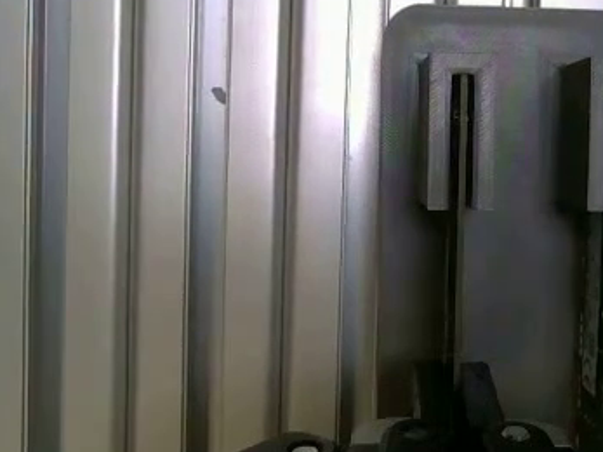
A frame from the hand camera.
what depth is point column 421, row 98 at
I need it in centimeters. Round it. Reply in plain English. -> Estimated at 16 cm.
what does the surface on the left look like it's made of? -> metal
How much further from the camera does point column 197, row 145 appear to be than point column 435, row 75? I need it in centimeters. Round it. Reply in plain English. -> By about 4 cm.
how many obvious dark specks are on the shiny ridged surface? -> just one
Give me the depth of the spot at column 450, row 280. I need it in centimeters. Round it. Reply in plain English. -> 17 cm or so.
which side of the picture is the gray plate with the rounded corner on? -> the right side
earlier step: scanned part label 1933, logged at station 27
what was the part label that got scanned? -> the part label was 1933.
